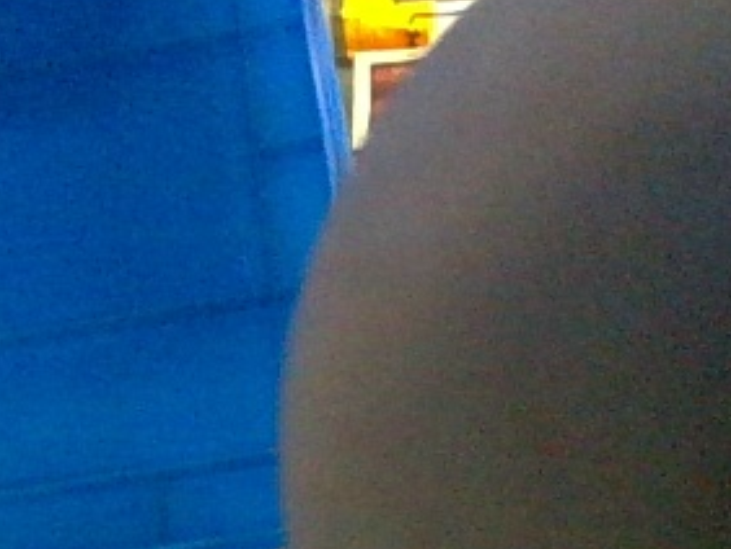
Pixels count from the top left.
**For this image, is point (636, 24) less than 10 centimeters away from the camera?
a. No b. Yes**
b

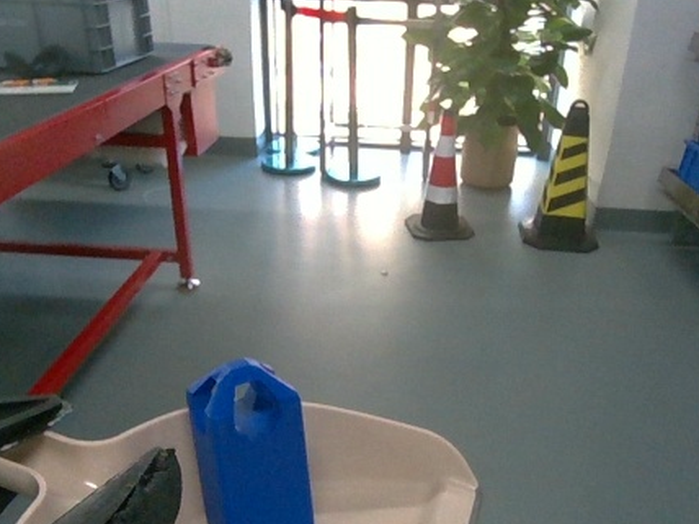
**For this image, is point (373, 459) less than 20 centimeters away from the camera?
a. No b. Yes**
a

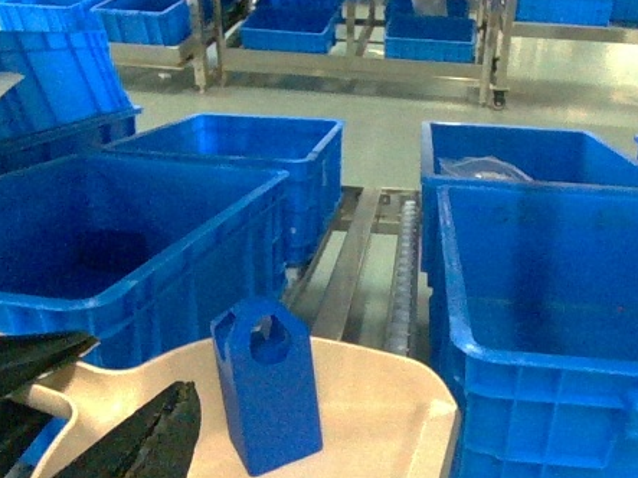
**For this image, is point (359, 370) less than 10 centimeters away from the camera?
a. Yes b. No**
b

